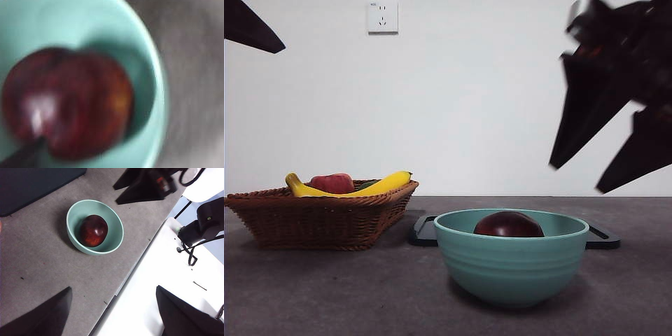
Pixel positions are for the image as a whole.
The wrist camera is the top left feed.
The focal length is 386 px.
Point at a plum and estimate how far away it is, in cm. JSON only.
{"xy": [67, 102], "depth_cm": 17.2}
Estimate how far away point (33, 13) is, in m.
0.201
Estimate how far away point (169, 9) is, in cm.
21.9
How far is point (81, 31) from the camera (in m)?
0.215
